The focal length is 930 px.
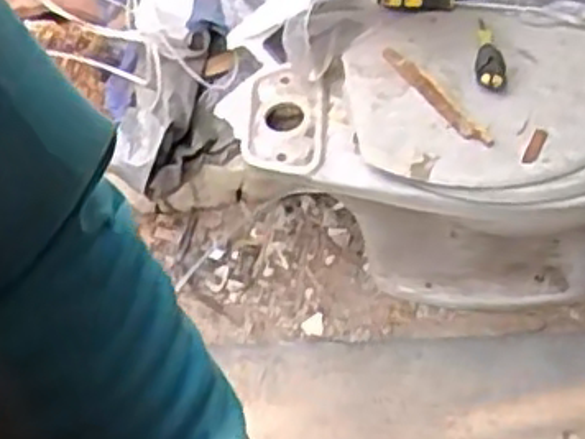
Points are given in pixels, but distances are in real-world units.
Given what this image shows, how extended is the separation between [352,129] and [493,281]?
41.7 centimetres

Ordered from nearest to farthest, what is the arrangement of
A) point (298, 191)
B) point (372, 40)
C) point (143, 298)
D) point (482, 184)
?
point (143, 298) → point (482, 184) → point (372, 40) → point (298, 191)

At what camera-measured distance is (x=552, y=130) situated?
117.0cm

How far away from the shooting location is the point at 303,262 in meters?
1.605

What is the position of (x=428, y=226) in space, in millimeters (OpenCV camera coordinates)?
(212, 10, 1437)

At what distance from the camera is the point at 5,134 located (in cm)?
29.2

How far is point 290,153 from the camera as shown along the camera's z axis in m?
1.250

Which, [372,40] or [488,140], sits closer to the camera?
[488,140]

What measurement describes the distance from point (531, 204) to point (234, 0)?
0.544 meters

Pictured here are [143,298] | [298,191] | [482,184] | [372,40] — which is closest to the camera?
[143,298]

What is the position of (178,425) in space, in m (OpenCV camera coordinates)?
(-0.046, 0.083, 0.379)

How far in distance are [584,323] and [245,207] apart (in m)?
0.619

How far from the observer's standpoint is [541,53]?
4.003 ft

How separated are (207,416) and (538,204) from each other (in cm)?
84.5

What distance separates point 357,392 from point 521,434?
0.253 metres

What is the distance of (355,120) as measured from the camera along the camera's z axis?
48.48 inches

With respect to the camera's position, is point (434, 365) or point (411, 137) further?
point (434, 365)

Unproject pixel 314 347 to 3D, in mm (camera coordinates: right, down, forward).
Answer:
(35, 203, 1466)

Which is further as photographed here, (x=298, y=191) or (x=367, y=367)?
(x=298, y=191)

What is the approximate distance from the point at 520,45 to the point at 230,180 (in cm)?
59.8

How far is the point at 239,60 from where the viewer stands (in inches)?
60.71

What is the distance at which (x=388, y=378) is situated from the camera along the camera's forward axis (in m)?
1.415

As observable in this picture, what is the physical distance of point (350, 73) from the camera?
1.280 meters
